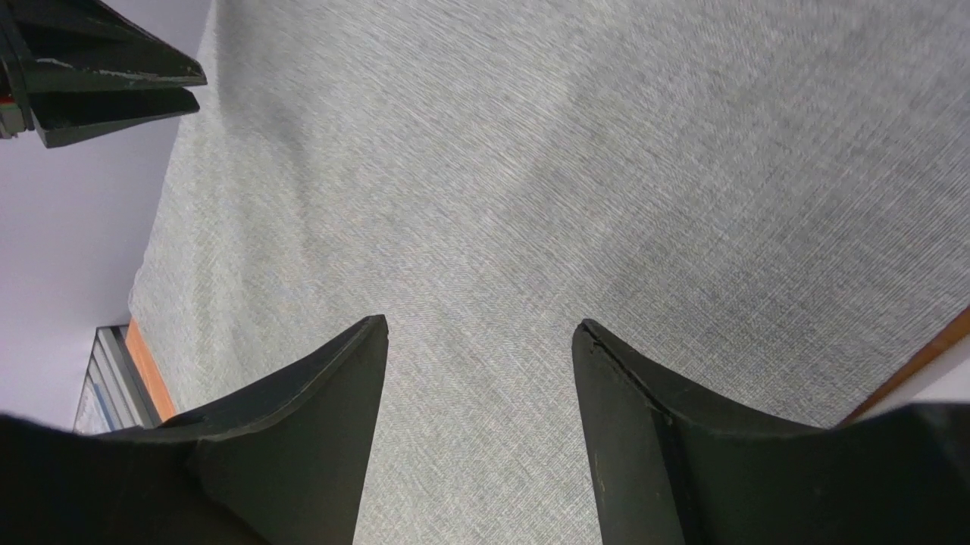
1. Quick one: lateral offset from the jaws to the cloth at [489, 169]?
0.2 inches to the right
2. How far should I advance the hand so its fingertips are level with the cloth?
4.0 inches
